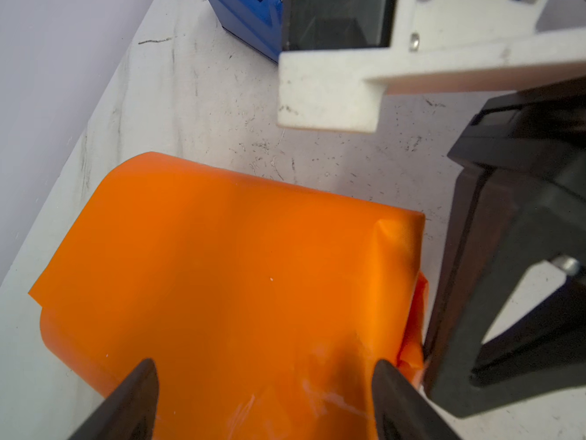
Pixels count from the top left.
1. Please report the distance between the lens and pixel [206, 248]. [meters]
0.16 m
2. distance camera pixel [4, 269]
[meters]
0.35 m
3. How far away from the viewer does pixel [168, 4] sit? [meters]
0.43 m
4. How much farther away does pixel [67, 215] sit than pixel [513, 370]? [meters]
0.23 m
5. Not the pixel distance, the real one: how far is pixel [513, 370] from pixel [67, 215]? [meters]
0.42 m
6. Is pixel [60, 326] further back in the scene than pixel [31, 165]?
no
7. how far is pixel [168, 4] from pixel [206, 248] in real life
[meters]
0.45 m
